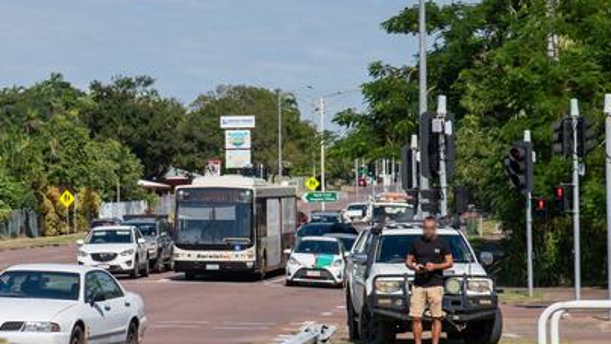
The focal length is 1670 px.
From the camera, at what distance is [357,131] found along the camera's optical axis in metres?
74.3

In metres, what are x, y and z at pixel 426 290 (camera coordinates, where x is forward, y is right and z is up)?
(22.75, 1.66, -1.61)

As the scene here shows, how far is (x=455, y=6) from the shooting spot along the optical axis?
7171 centimetres

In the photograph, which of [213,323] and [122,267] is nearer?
[213,323]

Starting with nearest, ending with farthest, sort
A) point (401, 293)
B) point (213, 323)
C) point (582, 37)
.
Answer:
point (401, 293), point (213, 323), point (582, 37)

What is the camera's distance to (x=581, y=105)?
155 feet

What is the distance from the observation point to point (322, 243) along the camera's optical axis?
50.9 meters

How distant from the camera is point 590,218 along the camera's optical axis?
46.5 meters

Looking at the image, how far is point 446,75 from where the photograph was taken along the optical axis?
236 ft

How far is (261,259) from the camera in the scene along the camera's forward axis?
174ft

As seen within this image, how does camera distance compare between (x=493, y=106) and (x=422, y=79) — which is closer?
(x=422, y=79)

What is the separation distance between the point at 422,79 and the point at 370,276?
20.4 metres

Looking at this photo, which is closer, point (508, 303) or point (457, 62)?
point (508, 303)

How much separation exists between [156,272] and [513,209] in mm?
14646

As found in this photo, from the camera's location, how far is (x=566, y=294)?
43635mm

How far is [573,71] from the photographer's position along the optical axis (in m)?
47.3

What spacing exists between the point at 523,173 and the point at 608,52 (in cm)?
1099

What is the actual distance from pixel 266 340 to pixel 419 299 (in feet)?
19.7

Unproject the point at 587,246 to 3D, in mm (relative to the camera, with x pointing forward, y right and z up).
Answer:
(48451, 8183, -2157)

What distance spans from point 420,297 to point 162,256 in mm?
36808

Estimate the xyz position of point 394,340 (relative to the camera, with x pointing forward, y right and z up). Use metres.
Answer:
(26.04, 1.40, -2.63)

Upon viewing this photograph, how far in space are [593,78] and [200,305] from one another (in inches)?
548

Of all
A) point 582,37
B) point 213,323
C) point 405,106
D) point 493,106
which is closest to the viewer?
point 213,323
